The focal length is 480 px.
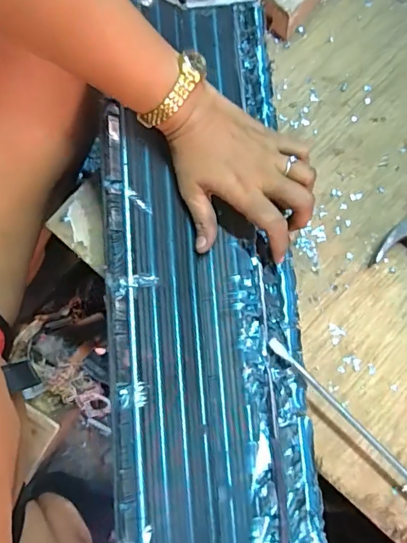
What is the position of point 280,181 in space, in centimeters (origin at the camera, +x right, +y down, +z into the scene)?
(6.2, -7.3, 38.6)

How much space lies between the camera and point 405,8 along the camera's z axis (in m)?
0.490

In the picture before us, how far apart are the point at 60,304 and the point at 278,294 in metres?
0.465

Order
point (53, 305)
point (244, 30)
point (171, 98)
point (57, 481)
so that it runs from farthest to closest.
point (53, 305)
point (57, 481)
point (244, 30)
point (171, 98)

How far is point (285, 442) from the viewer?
387 mm

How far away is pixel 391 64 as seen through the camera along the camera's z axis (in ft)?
1.570

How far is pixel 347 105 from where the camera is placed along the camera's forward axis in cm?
47.1

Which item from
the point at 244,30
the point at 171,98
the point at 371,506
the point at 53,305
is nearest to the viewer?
the point at 171,98

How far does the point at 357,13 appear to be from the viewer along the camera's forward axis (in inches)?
19.38

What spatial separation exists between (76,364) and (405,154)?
515 mm

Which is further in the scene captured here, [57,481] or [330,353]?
[57,481]

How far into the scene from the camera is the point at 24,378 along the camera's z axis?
1.339 feet

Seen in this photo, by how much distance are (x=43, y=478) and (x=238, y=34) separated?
62.5 centimetres

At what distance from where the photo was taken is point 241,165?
382mm

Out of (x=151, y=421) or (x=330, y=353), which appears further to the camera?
(x=330, y=353)

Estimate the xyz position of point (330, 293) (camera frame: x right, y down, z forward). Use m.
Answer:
(0.116, 0.020, 0.436)

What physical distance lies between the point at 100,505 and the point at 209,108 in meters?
0.552

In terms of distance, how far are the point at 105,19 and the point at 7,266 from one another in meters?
0.258

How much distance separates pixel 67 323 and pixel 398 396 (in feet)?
1.673

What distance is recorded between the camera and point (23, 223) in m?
0.448

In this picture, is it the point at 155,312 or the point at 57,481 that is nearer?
the point at 155,312

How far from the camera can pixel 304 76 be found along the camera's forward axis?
0.478 m

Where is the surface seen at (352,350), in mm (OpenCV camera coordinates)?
(133, 71, 425)
